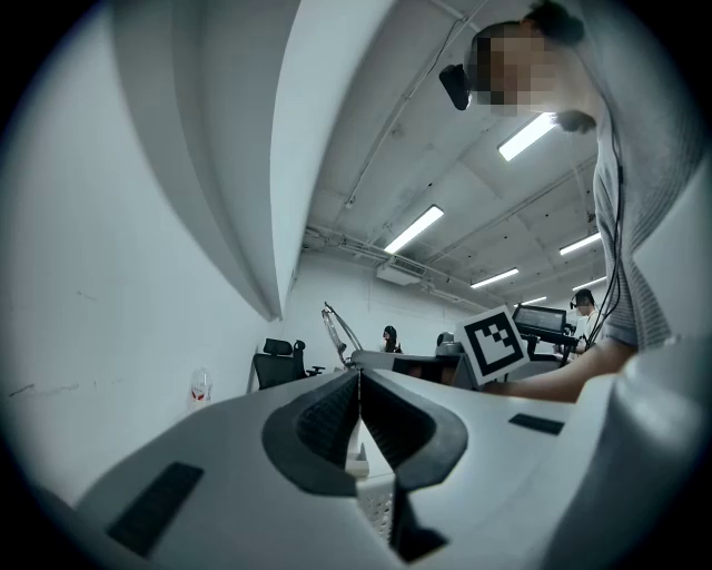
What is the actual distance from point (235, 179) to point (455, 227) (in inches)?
134.71

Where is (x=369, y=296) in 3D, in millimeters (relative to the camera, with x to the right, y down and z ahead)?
(315, 307, 4032)

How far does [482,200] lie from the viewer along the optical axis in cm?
218.0

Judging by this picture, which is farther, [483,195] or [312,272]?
[312,272]

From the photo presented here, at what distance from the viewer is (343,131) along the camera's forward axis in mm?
1491

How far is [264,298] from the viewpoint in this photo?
156.6cm

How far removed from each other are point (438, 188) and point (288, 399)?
285.5 centimetres

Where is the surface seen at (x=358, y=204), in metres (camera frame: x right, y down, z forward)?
(0.031, -1.312, 2.603)

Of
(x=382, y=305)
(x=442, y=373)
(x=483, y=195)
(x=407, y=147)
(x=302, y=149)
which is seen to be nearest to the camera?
(x=442, y=373)

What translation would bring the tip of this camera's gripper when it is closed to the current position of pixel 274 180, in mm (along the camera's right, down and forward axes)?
(-222, -322, 260)

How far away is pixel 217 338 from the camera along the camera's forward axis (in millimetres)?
605

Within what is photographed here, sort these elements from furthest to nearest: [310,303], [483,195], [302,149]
[310,303], [483,195], [302,149]

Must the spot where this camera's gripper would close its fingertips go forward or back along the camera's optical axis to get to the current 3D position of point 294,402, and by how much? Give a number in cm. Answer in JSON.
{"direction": "back", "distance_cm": 4.5}

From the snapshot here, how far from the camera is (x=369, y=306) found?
395.9 cm

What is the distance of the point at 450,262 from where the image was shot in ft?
12.757

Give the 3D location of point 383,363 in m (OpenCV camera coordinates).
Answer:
(0.029, 0.088, 0.174)

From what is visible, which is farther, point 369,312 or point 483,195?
point 369,312

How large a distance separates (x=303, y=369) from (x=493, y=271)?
208.83 inches

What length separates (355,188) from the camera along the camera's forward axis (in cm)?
200.4

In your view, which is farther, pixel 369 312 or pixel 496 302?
pixel 496 302

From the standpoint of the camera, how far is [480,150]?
148.2 cm

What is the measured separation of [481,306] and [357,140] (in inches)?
225.31

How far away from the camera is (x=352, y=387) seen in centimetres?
9.6

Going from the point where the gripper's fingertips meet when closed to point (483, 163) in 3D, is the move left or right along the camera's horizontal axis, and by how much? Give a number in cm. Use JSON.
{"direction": "right", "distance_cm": 166.7}

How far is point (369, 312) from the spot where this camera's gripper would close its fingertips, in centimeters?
387.3

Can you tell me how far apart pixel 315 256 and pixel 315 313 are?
4.329ft

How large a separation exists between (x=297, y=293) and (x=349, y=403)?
3.617 m
